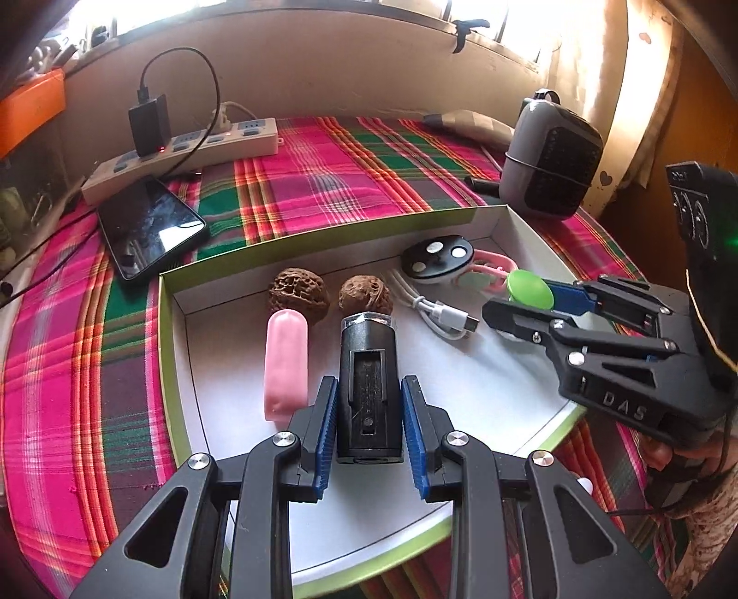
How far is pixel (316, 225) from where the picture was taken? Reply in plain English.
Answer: Pixel (316, 225) sits 196mm from the camera.
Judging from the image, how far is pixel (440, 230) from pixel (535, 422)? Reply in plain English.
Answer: The Euclidean distance from pixel (440, 230) to pixel (535, 422) measures 138mm.
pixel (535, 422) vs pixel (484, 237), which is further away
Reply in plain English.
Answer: Of pixel (535, 422) and pixel (484, 237), the camera is farther from pixel (484, 237).
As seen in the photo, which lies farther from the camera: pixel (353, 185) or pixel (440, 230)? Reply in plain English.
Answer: Measured from the camera, the farther of pixel (353, 185) and pixel (440, 230) is pixel (353, 185).
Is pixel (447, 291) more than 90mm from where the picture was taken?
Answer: Yep
